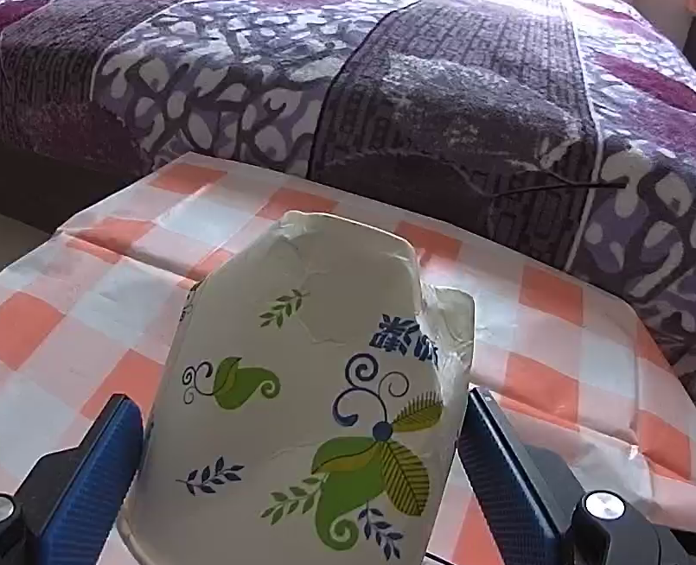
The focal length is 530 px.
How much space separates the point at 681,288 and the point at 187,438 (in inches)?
18.87

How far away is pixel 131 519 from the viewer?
93 mm

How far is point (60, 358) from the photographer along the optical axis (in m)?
0.303

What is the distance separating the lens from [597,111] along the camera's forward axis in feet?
1.641

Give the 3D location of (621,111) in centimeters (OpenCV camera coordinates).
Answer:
(30.7, -18.6, 51.5)

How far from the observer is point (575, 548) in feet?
0.223

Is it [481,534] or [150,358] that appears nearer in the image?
[481,534]

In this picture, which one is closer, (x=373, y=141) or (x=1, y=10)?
(x=373, y=141)

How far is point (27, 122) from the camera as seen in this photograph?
60.0 centimetres

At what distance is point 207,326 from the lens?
0.106m

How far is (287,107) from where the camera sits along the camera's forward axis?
1.615ft

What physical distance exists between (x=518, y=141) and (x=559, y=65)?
240 mm

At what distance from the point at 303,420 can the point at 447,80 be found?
0.470 m

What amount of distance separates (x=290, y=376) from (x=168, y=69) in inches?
20.52

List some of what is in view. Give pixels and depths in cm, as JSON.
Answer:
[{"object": "crushed white paper cup", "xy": [311, 456], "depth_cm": 8.9}, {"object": "checked table", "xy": [50, 352], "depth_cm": 30.6}]

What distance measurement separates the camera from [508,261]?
1.431ft

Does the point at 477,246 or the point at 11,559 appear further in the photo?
the point at 477,246

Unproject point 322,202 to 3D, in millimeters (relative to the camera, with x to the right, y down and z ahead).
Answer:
(-22, -70, 465)
